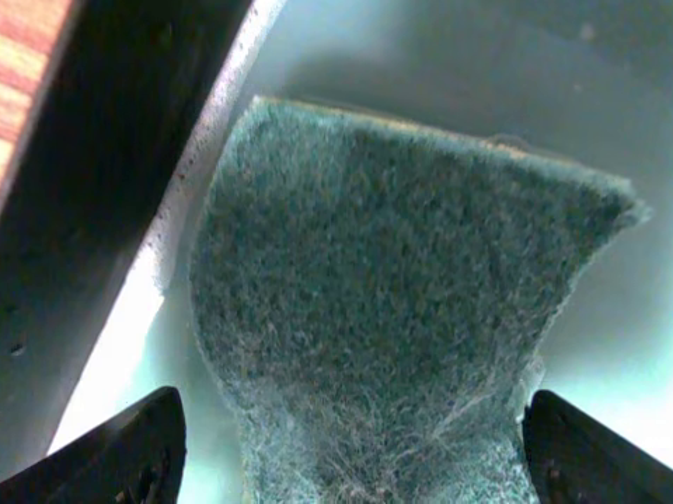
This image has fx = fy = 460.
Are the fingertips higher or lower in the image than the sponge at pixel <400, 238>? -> lower
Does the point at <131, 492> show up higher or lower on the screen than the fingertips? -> lower
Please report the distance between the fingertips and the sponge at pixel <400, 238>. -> 44 mm
